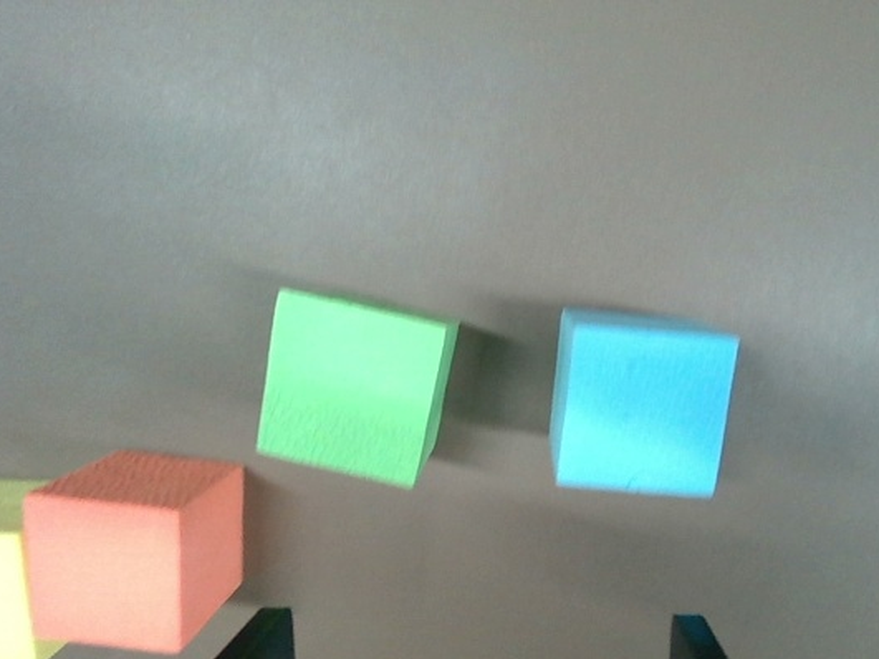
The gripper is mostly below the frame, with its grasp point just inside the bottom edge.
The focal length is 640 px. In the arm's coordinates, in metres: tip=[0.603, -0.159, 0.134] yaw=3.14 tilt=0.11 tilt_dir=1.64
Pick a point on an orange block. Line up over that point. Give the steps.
Orange block: pixel (134, 552)
Going straight down, the gripper lands at: (498, 479)
Offset right in the image: about -0.139 m
Offset up in the image: about -0.008 m
Image right, in the arm's axes = (cos(yaw), sin(yaw)) = (cos(3.14), sin(3.14)) = (-1.000, 0.002)
Image up, in the arm's axes = (-sin(yaw), cos(yaw)) = (-0.002, -1.000)
Move = offset right * image right + offset up * image up = -0.139 * (-1.000, 0.002) + (-0.008) * (-0.002, -1.000) = (0.139, 0.008) m
Target = tip + move = (0.603, -0.159) + (0.139, 0.008) = (0.742, -0.151) m
Length of the move = sqrt(0.139^2 + 0.008^2) = 0.139 m
Lined up before the move (within 0.02 m)? 0.139 >= 0.02, so no
